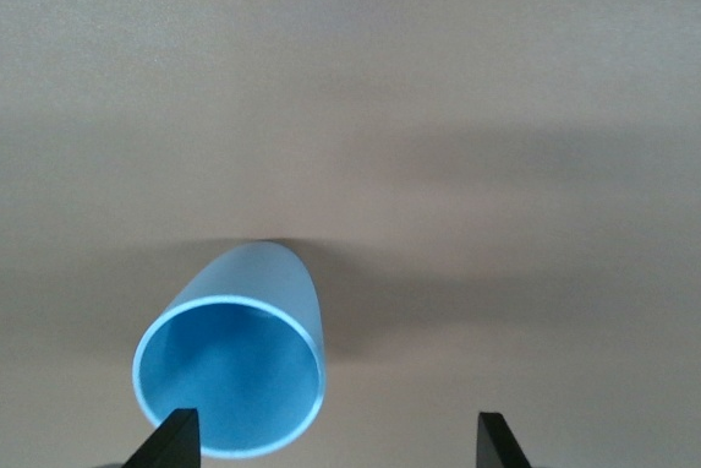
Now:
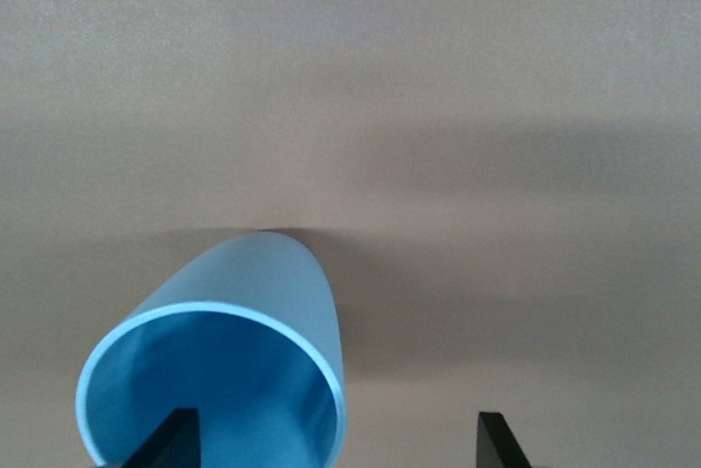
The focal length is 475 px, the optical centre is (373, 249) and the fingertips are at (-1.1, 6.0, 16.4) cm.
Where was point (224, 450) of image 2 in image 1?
[234, 411]
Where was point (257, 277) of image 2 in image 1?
[258, 277]
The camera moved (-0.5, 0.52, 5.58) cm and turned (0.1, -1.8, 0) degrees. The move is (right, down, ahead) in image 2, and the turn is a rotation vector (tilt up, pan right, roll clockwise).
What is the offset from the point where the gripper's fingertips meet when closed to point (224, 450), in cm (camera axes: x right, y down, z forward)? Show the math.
In image 1: (234, 411)
Lens distortion: small
Corrected for the turn = (234, 411) rotated by (-0.1, 1.8, 0) degrees = (250, 411)
Disparity in y = 411 − 450 = -39 px
Pixels from centre = 411 − 249 = 162 px
Depth = (focal length × move down − pixels from centre × move ahead) / disparity = (475 × 0.52 − 162 × 5.58) / (-39) = (247 − 903.96) / (-39) = -656.96 / (-39) = 16.8 cm
Right of the camera = (x − centre x) × depth / focal length = (224 − 373) × 16.8 / 475 = -5.3 cm
Down from the camera = (y − centre y) × depth / focal length = (450 − 249) × 16.8 / 475 = 7.1 cm
Offset = (right, down, depth) − fingertips = (-5.3, 7.1, 16.8) − (-1.1, 6.0, 16.4) = (-4.2, 1.1, 0.4) cm
Would the fingertips close on that exact spot? maybe
